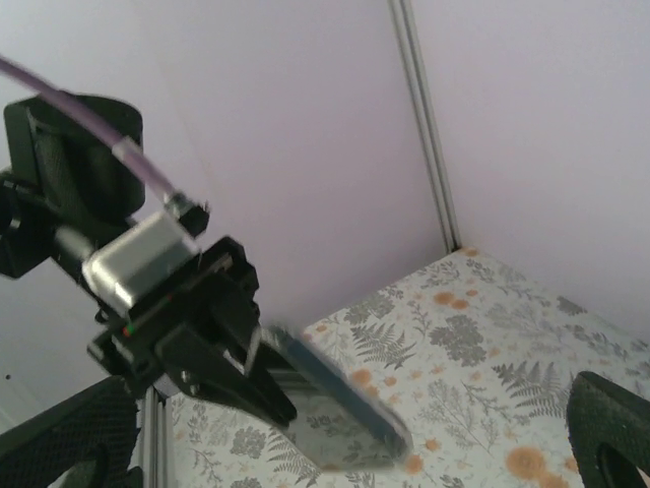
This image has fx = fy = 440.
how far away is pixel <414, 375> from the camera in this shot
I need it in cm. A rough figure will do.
70cm

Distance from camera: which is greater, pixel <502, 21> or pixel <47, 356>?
Pixel <47, 356>

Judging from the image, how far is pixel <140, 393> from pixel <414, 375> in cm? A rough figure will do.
53cm

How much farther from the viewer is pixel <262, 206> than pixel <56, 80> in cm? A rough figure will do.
18cm

